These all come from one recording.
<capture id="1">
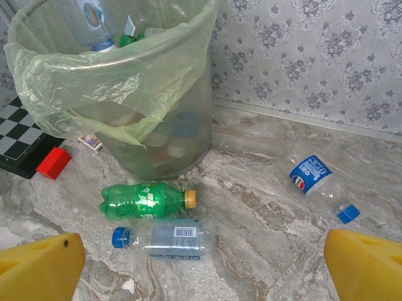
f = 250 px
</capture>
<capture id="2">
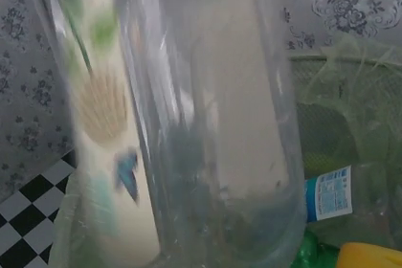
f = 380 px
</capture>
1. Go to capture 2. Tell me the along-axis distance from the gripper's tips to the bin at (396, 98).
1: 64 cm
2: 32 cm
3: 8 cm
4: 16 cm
4
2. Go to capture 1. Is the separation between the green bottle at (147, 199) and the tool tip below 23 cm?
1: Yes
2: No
2
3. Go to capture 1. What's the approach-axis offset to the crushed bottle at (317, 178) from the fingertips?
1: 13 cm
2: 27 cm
2
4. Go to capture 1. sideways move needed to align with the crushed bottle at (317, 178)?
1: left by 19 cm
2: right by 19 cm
2
